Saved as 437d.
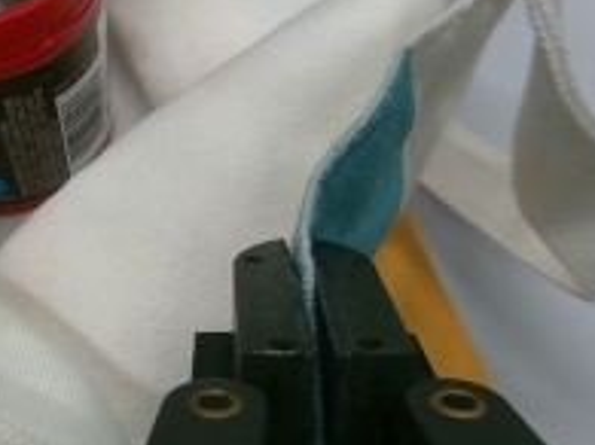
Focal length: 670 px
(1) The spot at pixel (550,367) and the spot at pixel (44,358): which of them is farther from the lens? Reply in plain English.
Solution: When the spot at pixel (550,367) and the spot at pixel (44,358) are compared by camera distance, the farther is the spot at pixel (550,367).
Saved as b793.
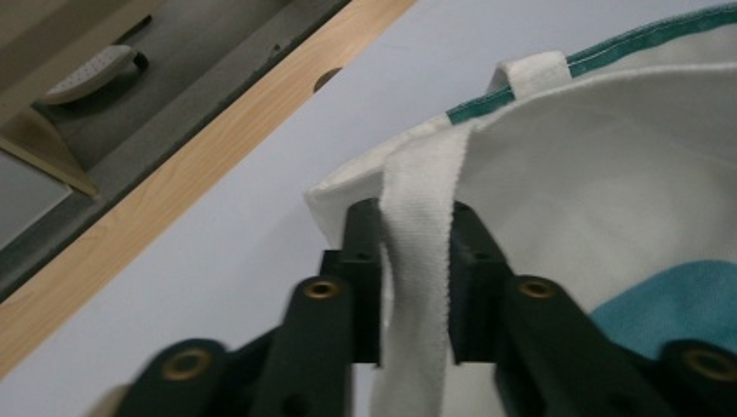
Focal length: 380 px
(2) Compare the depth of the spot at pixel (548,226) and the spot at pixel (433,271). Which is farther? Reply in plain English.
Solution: Between the spot at pixel (548,226) and the spot at pixel (433,271), the more distant from the lens is the spot at pixel (548,226).
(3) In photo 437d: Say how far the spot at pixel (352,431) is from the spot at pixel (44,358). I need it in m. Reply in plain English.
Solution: The direct distance between the spot at pixel (352,431) and the spot at pixel (44,358) works out to 0.054 m.
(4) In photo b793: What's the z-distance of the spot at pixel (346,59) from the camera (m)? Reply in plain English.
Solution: Seen from the camera, the spot at pixel (346,59) lies at a depth of 0.387 m.
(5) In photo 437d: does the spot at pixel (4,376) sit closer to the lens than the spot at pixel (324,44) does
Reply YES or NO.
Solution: YES
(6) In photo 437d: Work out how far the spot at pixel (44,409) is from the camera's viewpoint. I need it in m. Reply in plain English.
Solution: The spot at pixel (44,409) lies at roughly 0.097 m from the camera.
